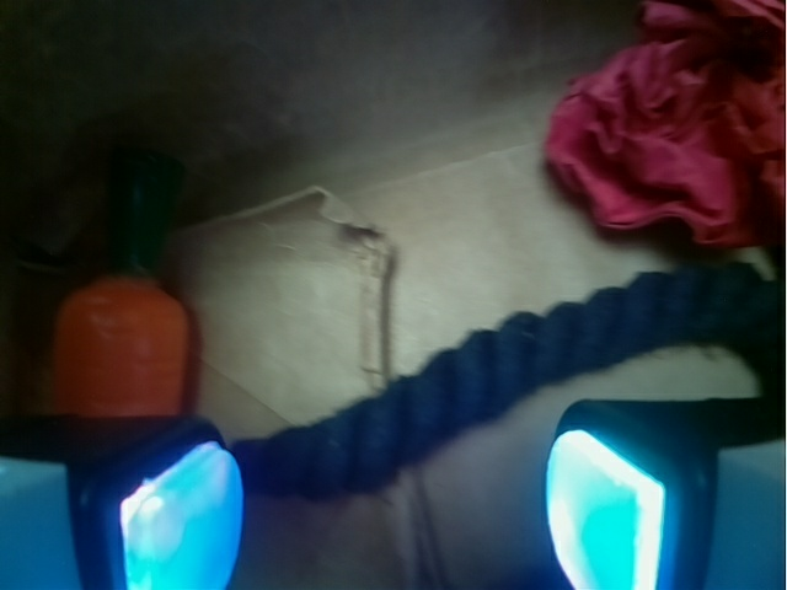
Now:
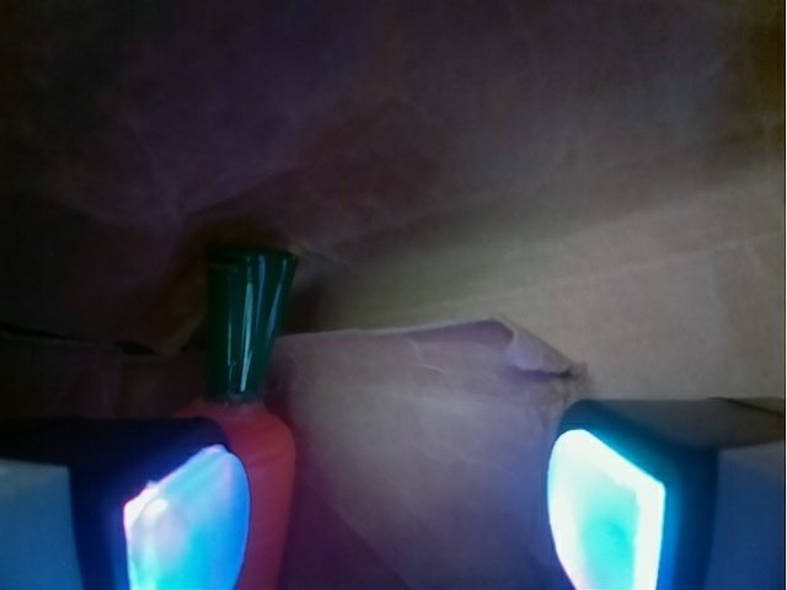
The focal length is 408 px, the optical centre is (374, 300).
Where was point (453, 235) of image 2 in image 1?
[300, 153]
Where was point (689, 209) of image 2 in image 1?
[464, 131]
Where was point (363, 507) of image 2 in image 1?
[238, 360]
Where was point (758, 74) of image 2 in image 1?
[510, 33]
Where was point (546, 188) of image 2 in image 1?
[365, 117]
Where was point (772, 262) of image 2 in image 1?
[520, 164]
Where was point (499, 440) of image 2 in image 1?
[337, 295]
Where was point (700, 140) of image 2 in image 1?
[470, 82]
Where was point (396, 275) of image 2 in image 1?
[258, 186]
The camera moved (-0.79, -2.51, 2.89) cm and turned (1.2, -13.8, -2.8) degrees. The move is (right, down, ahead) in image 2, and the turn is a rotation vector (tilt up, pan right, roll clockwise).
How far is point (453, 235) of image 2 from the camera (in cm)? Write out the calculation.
Match in image 1: (300, 153)
Lens distortion: small
With the camera's turn undone = (300, 153) rotated by (-1.2, 13.8, 2.8) degrees = (406, 163)
Parallax in y = 163 − 235 = -72 px
Pixels from centre = 163 − 300 = -137 px
Depth = (focal length × move down − pixels from centre × move ahead) / parallax = (408 × (-2.51) − (-137) × 2.89) / (-72) = (-1024.08 − (-395.93)) / (-72) = -628.15 / (-72) = 8.7 cm
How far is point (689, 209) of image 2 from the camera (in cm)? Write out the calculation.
Match in image 1: (464, 131)
Lens distortion: too large to triangulate
Depth ≈ 7.4 cm
